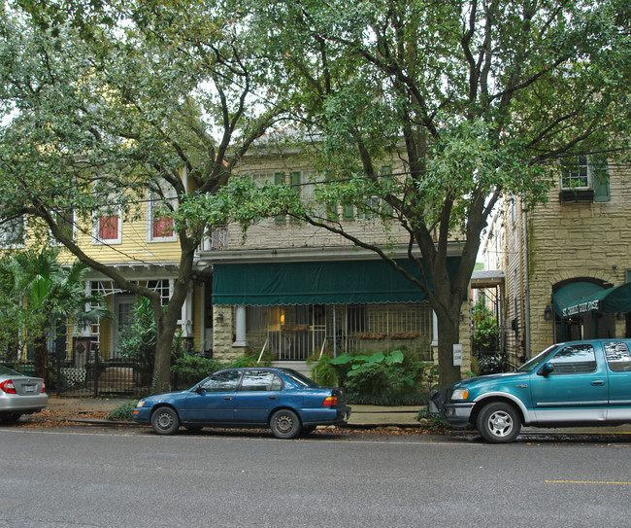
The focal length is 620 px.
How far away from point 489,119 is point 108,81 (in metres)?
8.11

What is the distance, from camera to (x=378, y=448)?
1045 cm

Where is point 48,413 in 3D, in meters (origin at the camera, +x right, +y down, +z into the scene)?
(-6.81, 3.81, 15.75)

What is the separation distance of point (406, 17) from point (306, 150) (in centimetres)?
537

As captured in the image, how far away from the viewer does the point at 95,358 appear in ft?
60.3

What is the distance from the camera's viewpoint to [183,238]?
602 inches

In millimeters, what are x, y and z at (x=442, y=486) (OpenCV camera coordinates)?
(1497, 2627, 7309)

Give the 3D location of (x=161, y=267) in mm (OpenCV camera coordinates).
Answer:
(-4987, 126, 20047)

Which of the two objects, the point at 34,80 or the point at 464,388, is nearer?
the point at 464,388

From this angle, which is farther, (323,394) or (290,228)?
(290,228)

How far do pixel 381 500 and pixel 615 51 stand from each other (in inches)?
364

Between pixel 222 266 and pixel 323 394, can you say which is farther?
pixel 222 266

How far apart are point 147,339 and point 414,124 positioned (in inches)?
395

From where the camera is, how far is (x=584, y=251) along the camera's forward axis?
55.8 feet

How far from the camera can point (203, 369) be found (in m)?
17.6

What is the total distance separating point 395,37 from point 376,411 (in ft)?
28.3

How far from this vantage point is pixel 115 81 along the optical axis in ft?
44.0

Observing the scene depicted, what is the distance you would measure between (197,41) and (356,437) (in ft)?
29.4

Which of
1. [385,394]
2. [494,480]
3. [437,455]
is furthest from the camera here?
[385,394]

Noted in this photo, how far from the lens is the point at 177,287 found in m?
15.5

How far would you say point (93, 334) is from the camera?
2111cm

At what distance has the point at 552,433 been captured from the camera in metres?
12.1

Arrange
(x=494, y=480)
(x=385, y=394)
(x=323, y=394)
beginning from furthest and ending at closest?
(x=385, y=394) → (x=323, y=394) → (x=494, y=480)
